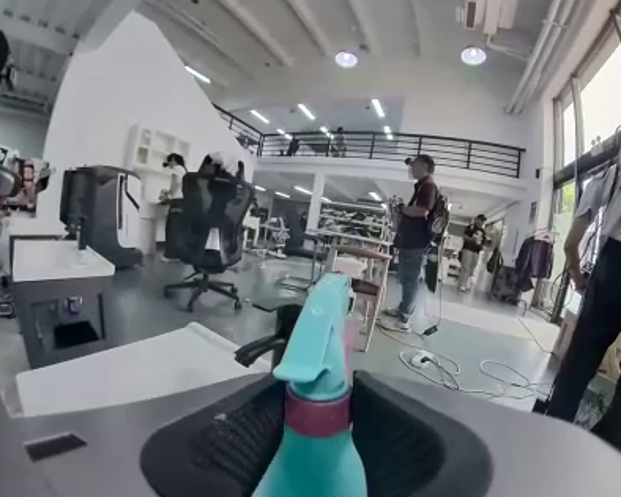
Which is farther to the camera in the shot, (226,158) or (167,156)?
(167,156)

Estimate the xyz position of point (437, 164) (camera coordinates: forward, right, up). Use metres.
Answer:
(5.779, 3.374, 2.255)

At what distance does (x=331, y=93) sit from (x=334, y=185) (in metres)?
3.011

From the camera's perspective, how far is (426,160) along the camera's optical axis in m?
2.101

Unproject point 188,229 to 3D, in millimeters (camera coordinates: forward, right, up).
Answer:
(1758, -950, 150)

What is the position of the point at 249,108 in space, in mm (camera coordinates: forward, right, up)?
(8193, -2294, 5272)

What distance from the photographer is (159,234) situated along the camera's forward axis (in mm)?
3657

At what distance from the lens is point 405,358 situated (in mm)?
1591

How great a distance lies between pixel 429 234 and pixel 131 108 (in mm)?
4583

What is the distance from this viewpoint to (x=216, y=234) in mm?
1793

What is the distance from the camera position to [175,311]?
1744mm

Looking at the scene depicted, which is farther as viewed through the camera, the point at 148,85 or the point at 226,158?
the point at 148,85

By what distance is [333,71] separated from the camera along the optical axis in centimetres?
681.1

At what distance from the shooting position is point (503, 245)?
5.279 m

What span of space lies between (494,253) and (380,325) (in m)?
3.833

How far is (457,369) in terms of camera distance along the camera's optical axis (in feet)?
4.805

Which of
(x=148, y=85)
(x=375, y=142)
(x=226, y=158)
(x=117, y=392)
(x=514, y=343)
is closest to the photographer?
(x=117, y=392)

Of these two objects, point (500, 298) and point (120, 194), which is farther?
point (500, 298)

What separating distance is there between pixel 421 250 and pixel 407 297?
1.521 ft

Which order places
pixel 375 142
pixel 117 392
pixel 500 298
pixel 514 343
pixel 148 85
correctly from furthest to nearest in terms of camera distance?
pixel 375 142
pixel 500 298
pixel 148 85
pixel 514 343
pixel 117 392

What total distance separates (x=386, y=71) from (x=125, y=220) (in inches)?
303.19

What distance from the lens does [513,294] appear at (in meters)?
4.109

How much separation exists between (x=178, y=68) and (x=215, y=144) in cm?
165.8
